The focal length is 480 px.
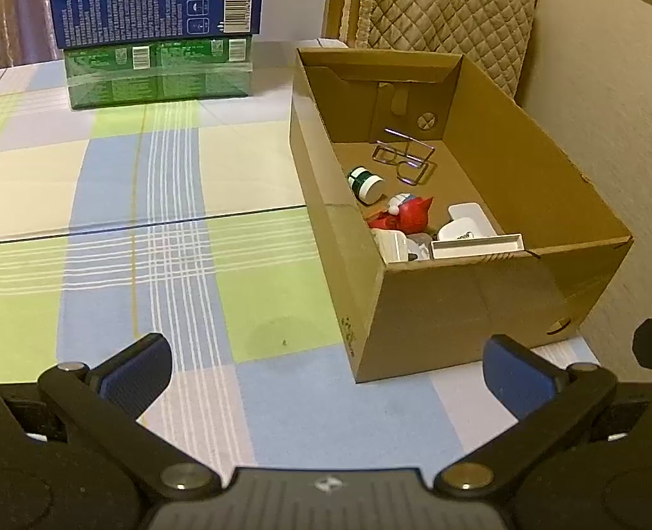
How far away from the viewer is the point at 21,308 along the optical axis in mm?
373

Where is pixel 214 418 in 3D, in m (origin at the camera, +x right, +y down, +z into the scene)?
(-0.081, 0.113, 0.335)

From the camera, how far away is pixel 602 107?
0.821 m

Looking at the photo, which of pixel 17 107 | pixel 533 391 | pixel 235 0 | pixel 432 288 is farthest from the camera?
pixel 17 107

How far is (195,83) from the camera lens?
61.6 cm

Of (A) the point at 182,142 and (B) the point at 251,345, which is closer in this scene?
(B) the point at 251,345

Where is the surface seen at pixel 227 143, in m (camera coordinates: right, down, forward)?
(-0.123, -0.149, 0.576)

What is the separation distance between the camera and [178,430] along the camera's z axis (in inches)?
12.75

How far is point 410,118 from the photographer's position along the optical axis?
1.918ft

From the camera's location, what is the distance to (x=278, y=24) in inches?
44.71

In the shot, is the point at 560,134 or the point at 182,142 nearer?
the point at 182,142

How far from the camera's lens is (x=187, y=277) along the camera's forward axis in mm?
426

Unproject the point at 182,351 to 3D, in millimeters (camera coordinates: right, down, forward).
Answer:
(-115, 71, 372)

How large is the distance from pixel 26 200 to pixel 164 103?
25.1cm

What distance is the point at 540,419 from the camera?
7.6 cm

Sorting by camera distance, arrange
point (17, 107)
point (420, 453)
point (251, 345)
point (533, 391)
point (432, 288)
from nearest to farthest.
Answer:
point (533, 391), point (432, 288), point (420, 453), point (251, 345), point (17, 107)

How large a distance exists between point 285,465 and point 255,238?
231mm

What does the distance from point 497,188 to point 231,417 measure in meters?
0.372

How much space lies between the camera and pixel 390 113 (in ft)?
1.882

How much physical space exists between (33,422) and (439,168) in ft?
1.831

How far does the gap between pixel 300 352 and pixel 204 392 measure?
84 mm

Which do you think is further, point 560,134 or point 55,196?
point 560,134

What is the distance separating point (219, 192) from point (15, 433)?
1.521ft
